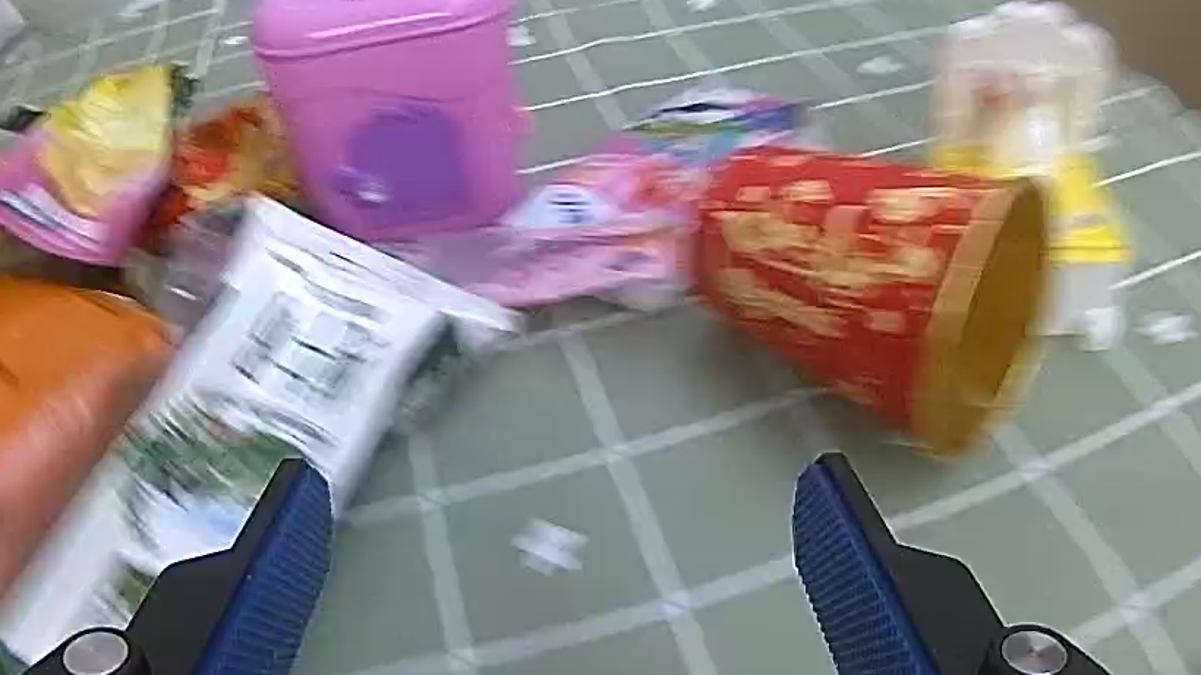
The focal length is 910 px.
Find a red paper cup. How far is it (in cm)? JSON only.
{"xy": [895, 284], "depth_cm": 18.7}
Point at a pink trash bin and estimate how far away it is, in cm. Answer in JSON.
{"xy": [383, 40], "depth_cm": 25.5}
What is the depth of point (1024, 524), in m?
0.192
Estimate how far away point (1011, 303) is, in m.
0.215
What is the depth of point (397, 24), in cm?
25.5
